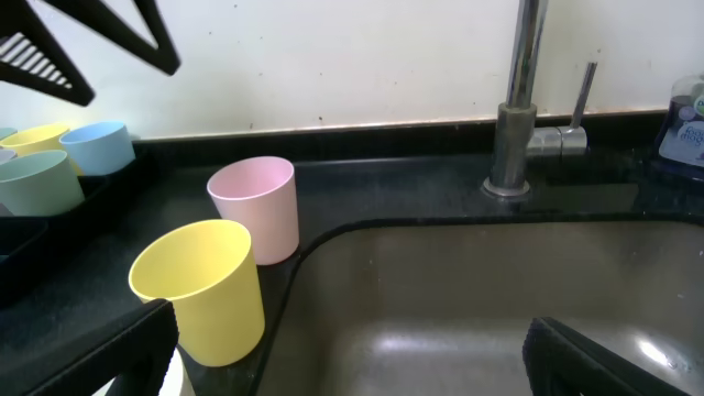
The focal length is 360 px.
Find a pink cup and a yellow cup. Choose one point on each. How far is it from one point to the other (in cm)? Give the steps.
Pink cup: pixel (253, 185), depth ~ 33.8 cm
Yellow cup: pixel (194, 270), depth ~ 26.1 cm
Offset across the image ~ 6.9 cm
Depth offset = 33.8 - 26.1 = 7.7 cm
Straight-line distance = sqrt(offset across the image**2 + depth offset**2) = sqrt(6.9**2 + 7.7**2) = 10.3 cm
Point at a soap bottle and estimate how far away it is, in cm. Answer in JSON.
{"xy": [678, 158], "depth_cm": 37.5}
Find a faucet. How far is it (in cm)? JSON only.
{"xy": [521, 143], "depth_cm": 35.6}
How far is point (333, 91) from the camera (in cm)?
46.7
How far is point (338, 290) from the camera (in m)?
0.34
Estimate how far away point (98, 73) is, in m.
0.48
